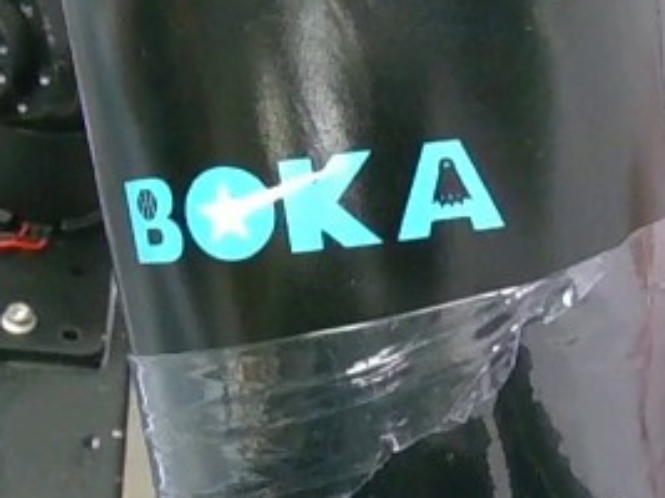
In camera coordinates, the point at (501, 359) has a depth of 8.6 centimetres.
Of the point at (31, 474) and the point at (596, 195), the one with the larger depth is the point at (31, 474).
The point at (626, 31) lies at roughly 9.2 centimetres from the camera.
